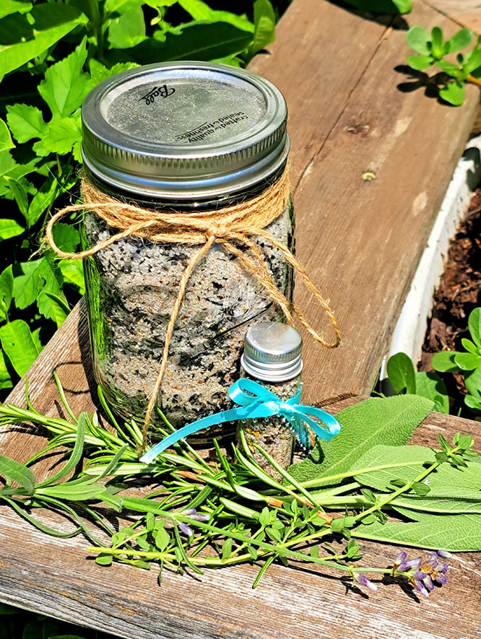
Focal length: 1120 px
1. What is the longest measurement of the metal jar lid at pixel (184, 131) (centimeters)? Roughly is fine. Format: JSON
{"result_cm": 8}
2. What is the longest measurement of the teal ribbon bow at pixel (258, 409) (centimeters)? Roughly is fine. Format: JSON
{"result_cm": 8}
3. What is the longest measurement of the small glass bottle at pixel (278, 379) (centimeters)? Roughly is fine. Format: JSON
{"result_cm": 6}
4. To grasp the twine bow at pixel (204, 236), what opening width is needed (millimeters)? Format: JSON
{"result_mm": 119}
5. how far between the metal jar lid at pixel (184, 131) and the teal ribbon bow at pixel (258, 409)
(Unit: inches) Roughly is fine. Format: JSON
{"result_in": 5}
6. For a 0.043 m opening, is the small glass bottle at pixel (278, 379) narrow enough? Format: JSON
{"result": true}
